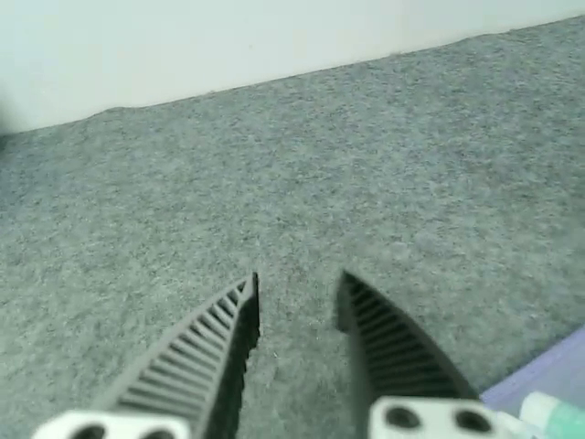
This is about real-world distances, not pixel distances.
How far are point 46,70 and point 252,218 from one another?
279 mm

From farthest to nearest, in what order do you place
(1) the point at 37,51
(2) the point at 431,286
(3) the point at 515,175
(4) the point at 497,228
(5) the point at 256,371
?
(1) the point at 37,51
(3) the point at 515,175
(4) the point at 497,228
(2) the point at 431,286
(5) the point at 256,371

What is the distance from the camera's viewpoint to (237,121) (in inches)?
16.46

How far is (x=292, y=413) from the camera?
21.9 cm

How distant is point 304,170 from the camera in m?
0.354

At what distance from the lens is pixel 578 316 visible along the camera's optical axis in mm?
238

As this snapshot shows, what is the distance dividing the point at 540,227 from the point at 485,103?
0.158 metres

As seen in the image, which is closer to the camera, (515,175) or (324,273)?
(324,273)

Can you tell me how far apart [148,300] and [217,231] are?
0.230 feet

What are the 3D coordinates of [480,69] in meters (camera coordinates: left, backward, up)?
(-0.199, -0.435, 0.158)

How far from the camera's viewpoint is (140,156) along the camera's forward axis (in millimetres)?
394

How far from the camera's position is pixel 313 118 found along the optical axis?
16.02 inches

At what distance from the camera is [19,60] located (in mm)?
404

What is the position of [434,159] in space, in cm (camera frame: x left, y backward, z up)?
(-12.0, -34.5, 5.0)

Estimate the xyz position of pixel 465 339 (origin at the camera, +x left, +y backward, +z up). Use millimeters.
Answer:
(-100, -236, -68)

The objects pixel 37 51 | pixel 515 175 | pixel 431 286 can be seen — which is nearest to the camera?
pixel 431 286

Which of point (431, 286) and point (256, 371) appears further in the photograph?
point (431, 286)

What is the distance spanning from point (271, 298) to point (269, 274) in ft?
0.063

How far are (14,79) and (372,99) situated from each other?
1.185 ft

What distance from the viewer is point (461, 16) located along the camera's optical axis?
0.466 m

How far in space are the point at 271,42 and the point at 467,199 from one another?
26.7cm

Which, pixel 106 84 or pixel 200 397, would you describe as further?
pixel 106 84

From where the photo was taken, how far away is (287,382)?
231 mm
